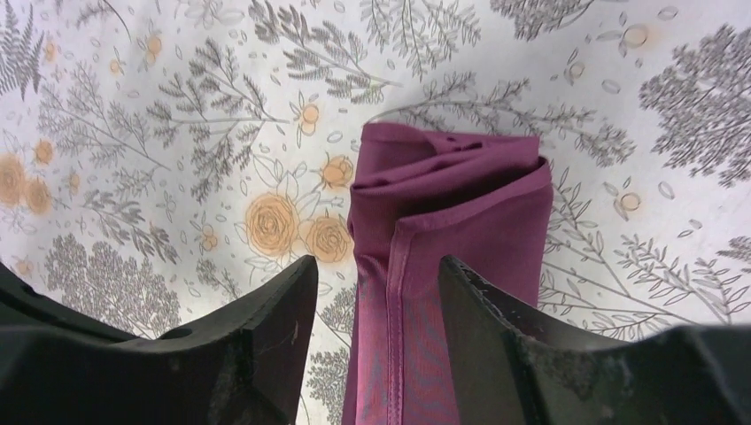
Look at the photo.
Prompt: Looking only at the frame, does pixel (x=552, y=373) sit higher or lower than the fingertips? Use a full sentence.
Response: Pixel (x=552, y=373) is lower in the frame.

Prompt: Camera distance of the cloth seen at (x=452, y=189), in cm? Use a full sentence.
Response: From where the picture was taken, the cloth seen at (x=452, y=189) is about 17.4 cm away.

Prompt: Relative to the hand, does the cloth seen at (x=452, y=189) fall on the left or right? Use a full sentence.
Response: With the gripper as reference, the cloth seen at (x=452, y=189) sits to the right.

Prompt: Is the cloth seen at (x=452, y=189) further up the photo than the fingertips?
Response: Yes.

